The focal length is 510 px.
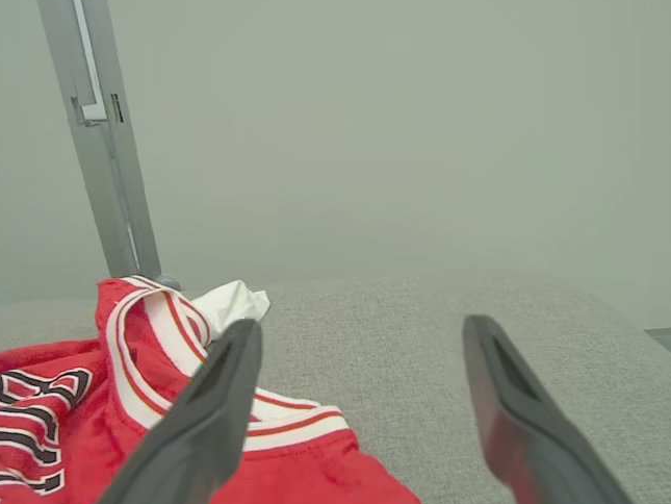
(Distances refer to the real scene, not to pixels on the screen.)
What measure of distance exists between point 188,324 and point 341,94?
466 millimetres

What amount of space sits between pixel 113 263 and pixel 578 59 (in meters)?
0.721

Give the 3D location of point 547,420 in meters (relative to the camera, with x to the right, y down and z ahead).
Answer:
(0.034, 0.027, 0.079)

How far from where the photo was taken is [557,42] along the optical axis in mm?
704

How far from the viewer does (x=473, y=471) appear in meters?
0.262

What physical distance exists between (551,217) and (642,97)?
0.677 feet

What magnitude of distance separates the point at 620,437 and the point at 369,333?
17.8 cm

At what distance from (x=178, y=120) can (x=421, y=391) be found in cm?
53.3

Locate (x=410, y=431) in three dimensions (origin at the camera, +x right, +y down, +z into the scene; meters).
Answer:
(0.044, 0.104, 0.289)

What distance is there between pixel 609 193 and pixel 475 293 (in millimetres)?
477

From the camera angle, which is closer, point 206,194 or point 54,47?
point 54,47

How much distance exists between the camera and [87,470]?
25.3 centimetres

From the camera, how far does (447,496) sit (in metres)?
0.247

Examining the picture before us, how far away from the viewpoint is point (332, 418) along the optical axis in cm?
27.8

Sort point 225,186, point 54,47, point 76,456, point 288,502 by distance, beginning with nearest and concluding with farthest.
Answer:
point 288,502 → point 76,456 → point 54,47 → point 225,186

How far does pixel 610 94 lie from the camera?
0.738 m

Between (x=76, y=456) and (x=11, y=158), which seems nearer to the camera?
(x=76, y=456)

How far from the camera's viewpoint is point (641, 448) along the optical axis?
278 millimetres

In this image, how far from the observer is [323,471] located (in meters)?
0.249

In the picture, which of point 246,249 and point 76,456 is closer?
point 76,456

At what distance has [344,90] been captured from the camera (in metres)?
0.706

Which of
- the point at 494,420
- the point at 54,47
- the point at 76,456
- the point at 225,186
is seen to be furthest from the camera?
the point at 225,186

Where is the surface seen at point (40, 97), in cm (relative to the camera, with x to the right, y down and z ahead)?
(-37.0, -19.3, 66.1)
